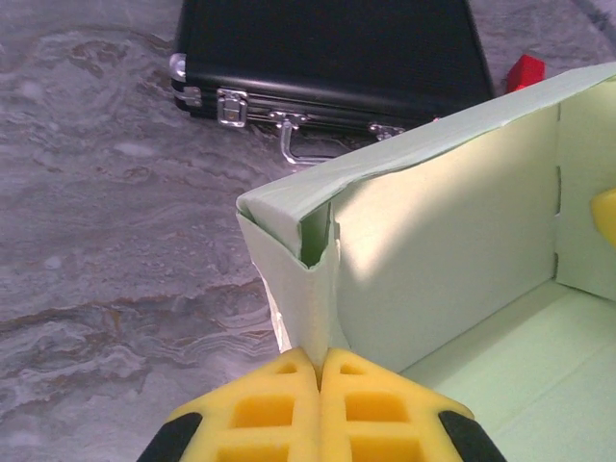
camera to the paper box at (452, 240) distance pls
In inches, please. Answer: 6.0 in
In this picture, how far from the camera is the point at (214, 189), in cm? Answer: 32.8 cm
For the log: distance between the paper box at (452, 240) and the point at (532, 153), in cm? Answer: 5.1 cm
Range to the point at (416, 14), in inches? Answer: 15.2 in
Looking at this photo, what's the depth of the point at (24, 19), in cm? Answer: 36.8 cm
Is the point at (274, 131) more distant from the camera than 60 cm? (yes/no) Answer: no
